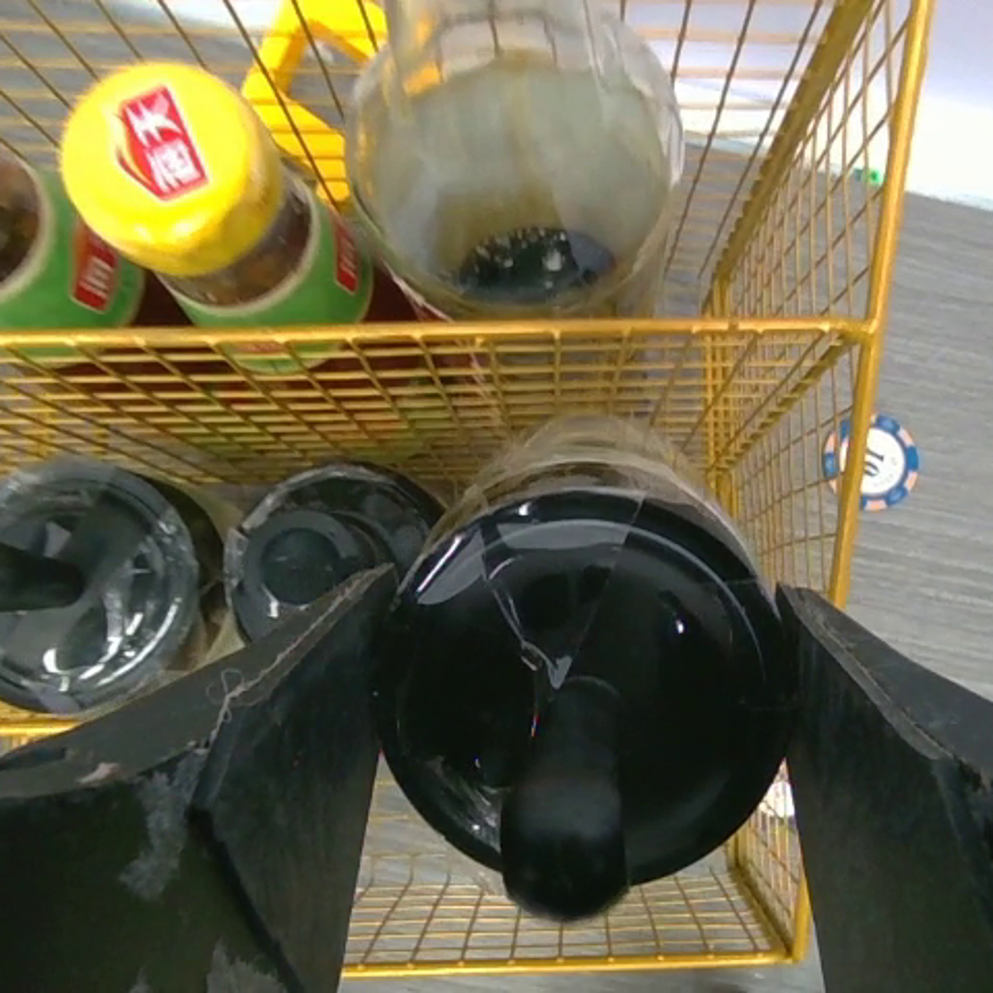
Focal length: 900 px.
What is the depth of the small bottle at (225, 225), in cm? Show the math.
Actual span ≈ 2.9 cm
Endpoints: (162, 278), (292, 171)
Span in pixels = sqrt((292 - 162)^2 + (278 - 171)^2) = 168 px
Distance from the camera = focal length * actual span / span in pixels = 900 * 2.9 / 168 = 15.5 cm
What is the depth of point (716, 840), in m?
0.126
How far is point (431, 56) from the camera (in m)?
0.159
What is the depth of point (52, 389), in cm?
20.5
